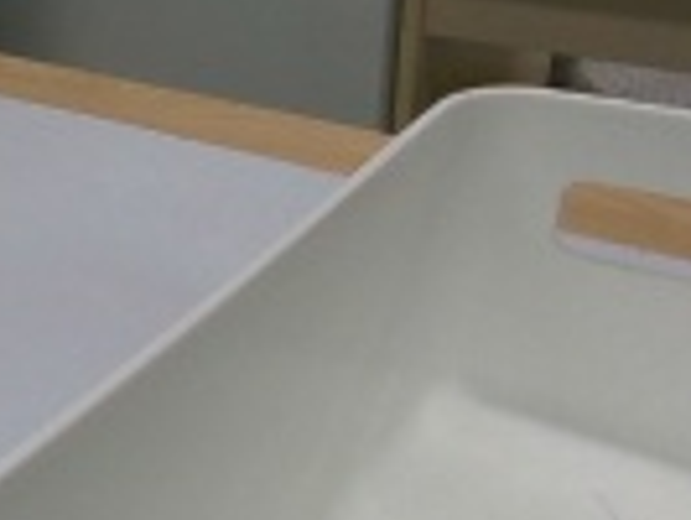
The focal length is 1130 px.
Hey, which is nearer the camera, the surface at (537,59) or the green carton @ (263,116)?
Not in this picture

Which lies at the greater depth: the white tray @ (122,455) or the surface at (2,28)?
surface at (2,28)

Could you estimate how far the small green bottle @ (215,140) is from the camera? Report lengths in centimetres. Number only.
No small green bottle in view

